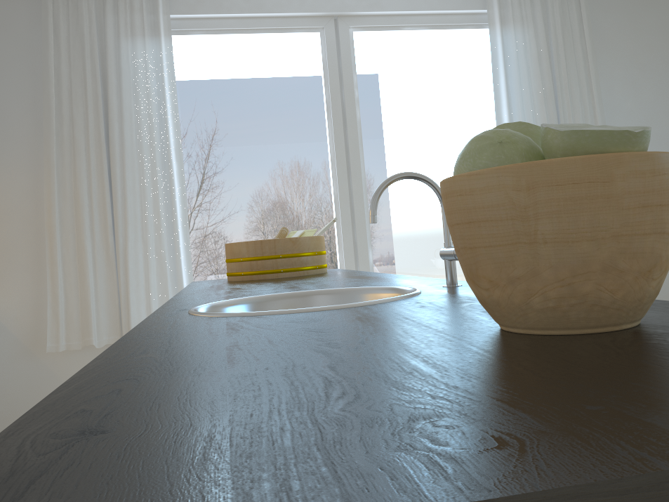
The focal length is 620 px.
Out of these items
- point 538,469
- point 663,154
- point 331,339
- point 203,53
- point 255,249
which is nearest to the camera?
point 538,469

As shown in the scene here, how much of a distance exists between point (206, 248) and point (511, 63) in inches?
86.9

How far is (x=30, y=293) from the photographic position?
133 inches

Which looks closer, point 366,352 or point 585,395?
point 585,395

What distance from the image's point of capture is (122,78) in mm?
3396

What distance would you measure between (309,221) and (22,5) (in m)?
2.02

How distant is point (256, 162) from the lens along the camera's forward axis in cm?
370

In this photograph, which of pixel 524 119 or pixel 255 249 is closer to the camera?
pixel 255 249

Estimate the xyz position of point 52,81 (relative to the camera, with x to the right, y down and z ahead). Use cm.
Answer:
(-154, -92, 334)

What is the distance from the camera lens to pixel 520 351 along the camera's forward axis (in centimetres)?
46

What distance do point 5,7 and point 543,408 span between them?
3890 mm

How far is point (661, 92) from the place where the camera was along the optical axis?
161 inches

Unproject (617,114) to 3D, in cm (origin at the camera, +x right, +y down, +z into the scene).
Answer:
(185, -89, 403)

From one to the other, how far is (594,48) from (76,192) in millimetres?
3284

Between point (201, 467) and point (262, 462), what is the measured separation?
0.09ft

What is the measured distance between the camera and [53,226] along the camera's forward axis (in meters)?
3.33

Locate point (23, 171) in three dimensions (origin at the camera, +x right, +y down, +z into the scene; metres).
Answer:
(-1.71, -0.44, 3.38)

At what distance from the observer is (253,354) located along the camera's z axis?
554 millimetres

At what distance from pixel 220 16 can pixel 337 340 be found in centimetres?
343

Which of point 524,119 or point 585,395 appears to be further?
point 524,119

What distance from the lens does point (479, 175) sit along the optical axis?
0.51m

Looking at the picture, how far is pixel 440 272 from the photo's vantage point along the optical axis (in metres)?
3.90

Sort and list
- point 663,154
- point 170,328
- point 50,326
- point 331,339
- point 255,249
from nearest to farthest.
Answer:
point 663,154 → point 331,339 → point 170,328 → point 255,249 → point 50,326
